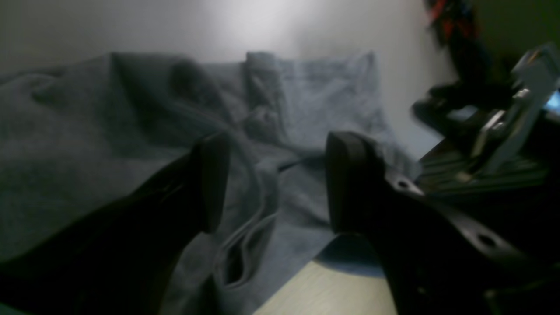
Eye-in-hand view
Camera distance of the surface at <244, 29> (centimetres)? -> 24.6
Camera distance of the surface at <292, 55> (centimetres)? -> 27.7
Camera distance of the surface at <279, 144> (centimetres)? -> 21.8
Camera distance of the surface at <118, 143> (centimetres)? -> 16.4
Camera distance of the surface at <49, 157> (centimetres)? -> 14.0
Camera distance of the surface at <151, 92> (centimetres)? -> 17.3
